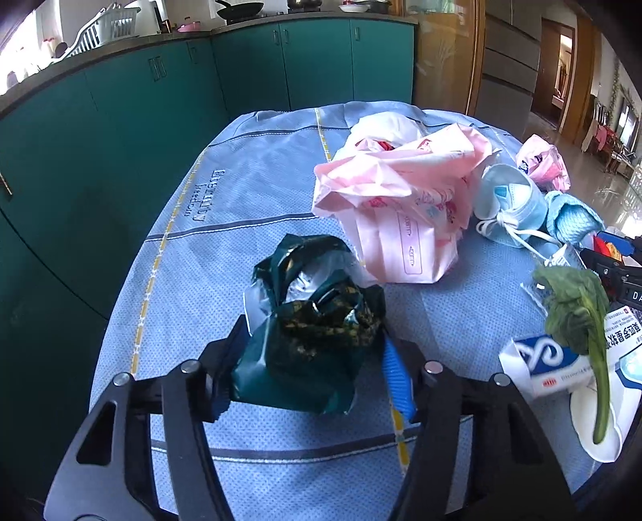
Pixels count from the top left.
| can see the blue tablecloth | yes |
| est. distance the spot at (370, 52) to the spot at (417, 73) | 13.6 inches |
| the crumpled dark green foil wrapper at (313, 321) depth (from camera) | 3.6 inches |
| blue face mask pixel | (510, 200) |
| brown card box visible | no |
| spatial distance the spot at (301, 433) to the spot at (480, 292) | 5.5 inches |
